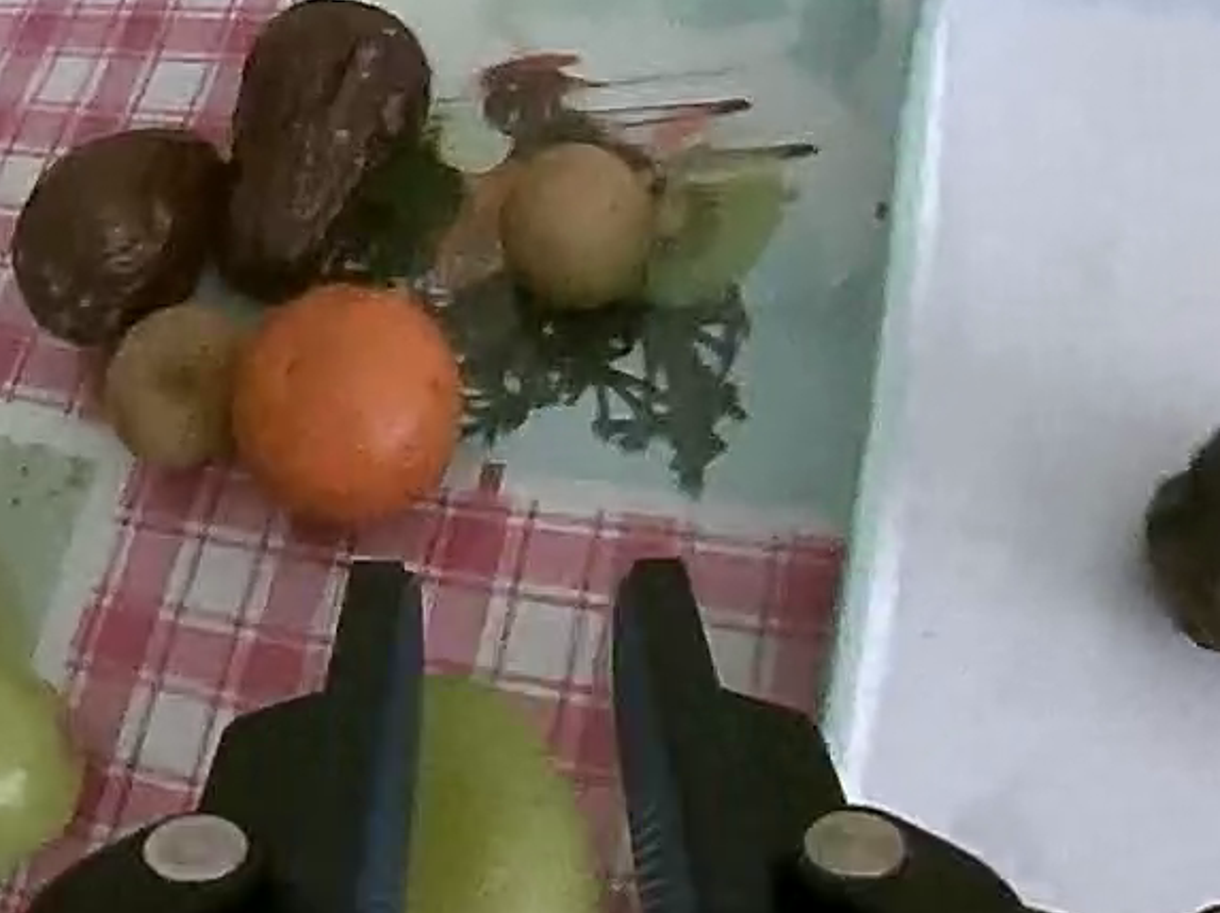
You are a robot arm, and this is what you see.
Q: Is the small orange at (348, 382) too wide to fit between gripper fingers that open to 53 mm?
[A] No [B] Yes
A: A
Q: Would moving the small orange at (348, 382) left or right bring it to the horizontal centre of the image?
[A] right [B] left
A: A
